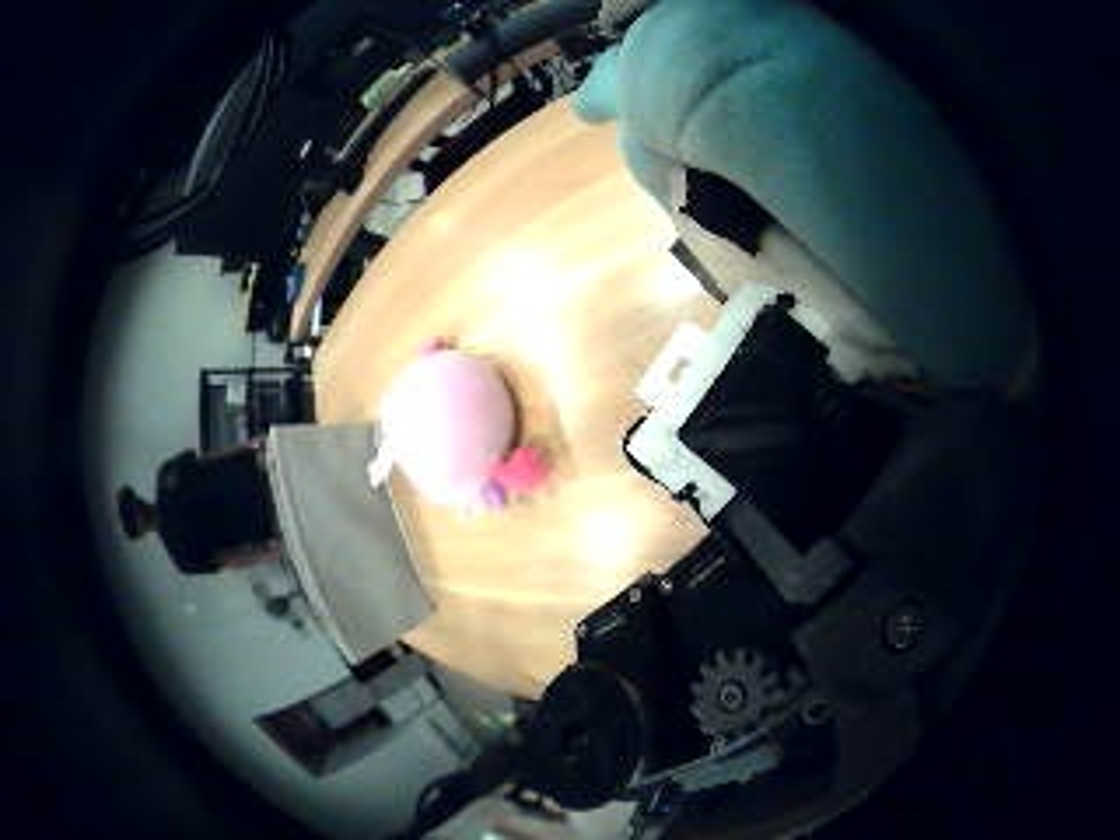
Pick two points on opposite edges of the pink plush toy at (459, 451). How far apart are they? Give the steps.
Physical size ≈ 10.9 cm
Edges: (445, 501), (485, 363)
Size in the image = √((485 − 445)² + (501 − 363)²) = 144 px
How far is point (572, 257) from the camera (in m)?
0.204
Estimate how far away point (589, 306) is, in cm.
20.0
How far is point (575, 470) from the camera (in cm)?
21.4
